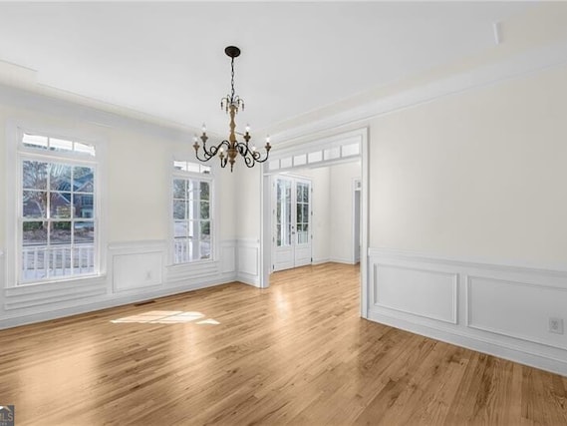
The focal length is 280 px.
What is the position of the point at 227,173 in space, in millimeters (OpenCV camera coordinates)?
(-1131, -801, 5645)

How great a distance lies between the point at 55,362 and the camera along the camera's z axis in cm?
250

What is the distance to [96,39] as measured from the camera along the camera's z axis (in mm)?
2350

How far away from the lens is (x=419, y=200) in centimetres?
337

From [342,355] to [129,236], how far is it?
3.46 meters

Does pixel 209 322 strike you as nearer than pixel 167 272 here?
Yes

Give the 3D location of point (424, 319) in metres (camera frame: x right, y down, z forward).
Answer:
(1.60, 1.22, 3.32)

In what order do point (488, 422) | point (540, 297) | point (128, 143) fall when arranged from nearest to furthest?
point (488, 422), point (540, 297), point (128, 143)

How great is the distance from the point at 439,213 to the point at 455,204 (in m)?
0.18

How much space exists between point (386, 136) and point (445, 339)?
7.98 feet

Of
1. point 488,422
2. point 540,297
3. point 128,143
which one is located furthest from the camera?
point 128,143

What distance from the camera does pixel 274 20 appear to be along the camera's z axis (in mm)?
2151

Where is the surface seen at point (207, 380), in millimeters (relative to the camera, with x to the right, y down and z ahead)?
(-625, 1372, 2298)

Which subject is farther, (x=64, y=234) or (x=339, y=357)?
(x=64, y=234)

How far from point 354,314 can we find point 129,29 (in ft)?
13.1

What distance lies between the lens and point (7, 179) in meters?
3.25

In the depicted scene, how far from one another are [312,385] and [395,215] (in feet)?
7.19

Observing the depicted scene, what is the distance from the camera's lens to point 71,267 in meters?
3.75

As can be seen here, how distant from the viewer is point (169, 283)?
4748 millimetres

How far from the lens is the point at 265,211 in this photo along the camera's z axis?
212 inches

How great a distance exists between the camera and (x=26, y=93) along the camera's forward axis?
133 inches

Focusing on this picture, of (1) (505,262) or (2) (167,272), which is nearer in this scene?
(1) (505,262)

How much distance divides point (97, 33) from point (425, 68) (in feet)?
9.88
